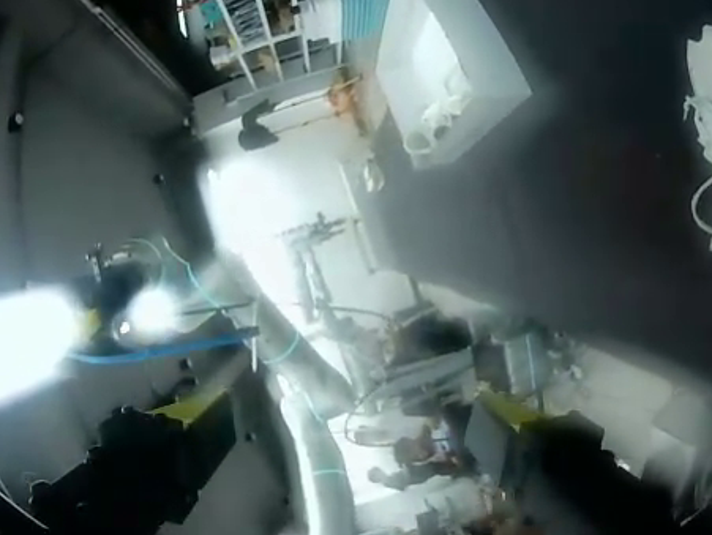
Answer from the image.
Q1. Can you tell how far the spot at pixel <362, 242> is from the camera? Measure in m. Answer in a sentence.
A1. The distance from the camera to the spot at pixel <362, 242> is 4.743 meters.

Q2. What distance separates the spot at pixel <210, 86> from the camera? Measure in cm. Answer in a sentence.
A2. Relative to the camera, the spot at pixel <210, 86> sits at a depth of 468.1 centimeters.

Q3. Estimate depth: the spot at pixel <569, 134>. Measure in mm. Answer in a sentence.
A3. Seen from the camera, the spot at pixel <569, 134> lies at a depth of 346 millimeters.

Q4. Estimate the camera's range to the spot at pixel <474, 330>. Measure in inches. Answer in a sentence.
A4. The spot at pixel <474, 330> lies at roughly 90.8 inches from the camera.

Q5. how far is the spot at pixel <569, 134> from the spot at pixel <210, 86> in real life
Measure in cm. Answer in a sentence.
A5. The distance of the spot at pixel <210, 86> from the spot at pixel <569, 134> is about 590.2 centimeters.

